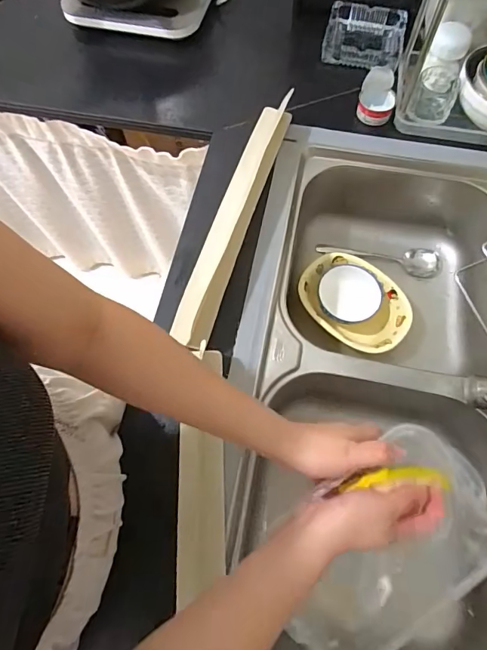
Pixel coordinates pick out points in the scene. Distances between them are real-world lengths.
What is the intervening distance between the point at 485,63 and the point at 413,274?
0.377 meters

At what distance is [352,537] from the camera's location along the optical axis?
38.2 cm

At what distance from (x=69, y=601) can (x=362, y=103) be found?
0.768 metres

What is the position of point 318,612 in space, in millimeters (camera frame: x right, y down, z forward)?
(69, 252, 426)

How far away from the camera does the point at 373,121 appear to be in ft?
2.294

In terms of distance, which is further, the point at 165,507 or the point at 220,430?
the point at 165,507

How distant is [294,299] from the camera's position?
733mm

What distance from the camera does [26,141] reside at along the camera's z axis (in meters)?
0.891

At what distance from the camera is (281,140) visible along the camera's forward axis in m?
0.707

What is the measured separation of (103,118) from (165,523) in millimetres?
673

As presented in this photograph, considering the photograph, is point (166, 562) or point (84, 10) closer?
point (166, 562)

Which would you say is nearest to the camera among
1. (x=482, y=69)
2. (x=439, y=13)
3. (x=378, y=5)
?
(x=439, y=13)

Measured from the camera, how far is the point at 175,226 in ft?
3.679

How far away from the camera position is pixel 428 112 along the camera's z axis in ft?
2.234

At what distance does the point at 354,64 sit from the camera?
2.429ft

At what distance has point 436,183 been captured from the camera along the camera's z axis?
0.709 meters

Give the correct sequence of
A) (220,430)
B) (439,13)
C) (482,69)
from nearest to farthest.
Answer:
(220,430) < (439,13) < (482,69)

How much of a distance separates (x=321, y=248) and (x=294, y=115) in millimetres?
264

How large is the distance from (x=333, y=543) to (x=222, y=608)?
9.9 centimetres

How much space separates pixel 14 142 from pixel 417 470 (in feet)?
3.207

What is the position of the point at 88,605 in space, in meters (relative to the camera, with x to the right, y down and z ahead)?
(-0.134, 0.238, 0.415)

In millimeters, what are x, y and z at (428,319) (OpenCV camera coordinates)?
(360, -21, 825)

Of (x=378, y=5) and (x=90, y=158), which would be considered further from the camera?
(x=90, y=158)
